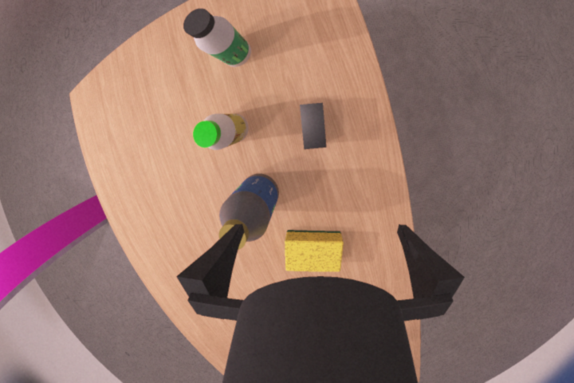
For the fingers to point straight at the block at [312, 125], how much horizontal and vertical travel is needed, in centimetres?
Jog 1.0 cm to the left and 2.7 cm up.
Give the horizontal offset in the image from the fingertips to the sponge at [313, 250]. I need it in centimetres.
That's 1.1 cm to the left.
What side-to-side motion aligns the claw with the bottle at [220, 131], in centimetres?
11.2 cm to the left, approximately.
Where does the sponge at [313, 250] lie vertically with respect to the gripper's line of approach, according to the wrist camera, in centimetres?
Looks like 15.9 cm down.
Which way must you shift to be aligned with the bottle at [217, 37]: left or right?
For the bottle at [217, 37], it's left.
